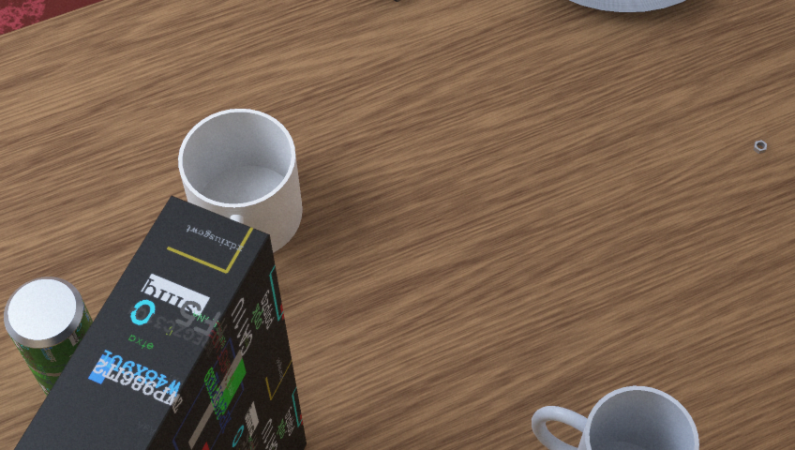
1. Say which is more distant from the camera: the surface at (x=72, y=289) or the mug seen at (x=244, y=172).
The mug seen at (x=244, y=172) is the farther one.
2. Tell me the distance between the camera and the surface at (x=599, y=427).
The camera is 933 mm from the surface at (x=599, y=427).
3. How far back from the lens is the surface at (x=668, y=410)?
About 897 mm.
